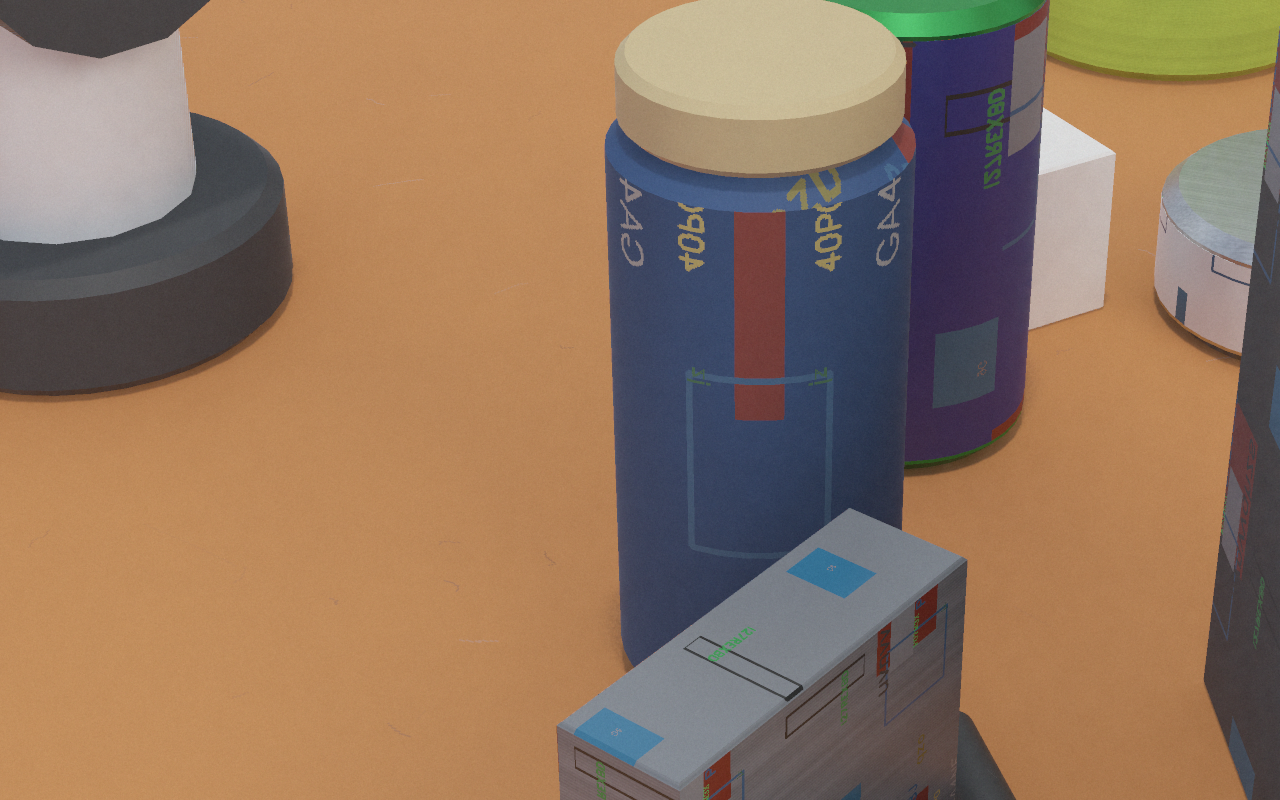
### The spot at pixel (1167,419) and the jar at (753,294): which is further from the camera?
The spot at pixel (1167,419).

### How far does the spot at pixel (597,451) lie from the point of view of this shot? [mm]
Approximately 647 millimetres.

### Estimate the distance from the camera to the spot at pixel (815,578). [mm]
Approximately 468 millimetres.

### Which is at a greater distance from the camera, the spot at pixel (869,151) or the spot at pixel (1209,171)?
The spot at pixel (1209,171).

